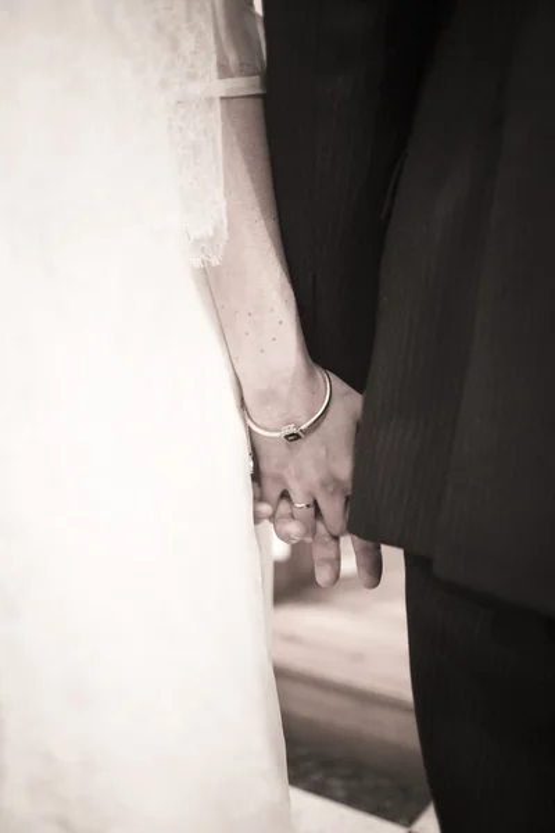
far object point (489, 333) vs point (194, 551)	point (194, 551)
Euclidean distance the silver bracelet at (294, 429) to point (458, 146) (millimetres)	252
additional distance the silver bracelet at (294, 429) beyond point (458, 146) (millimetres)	168
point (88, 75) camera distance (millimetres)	870
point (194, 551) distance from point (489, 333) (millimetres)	337
